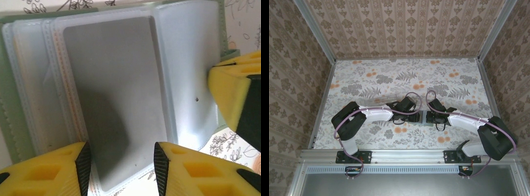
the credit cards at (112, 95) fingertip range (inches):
1
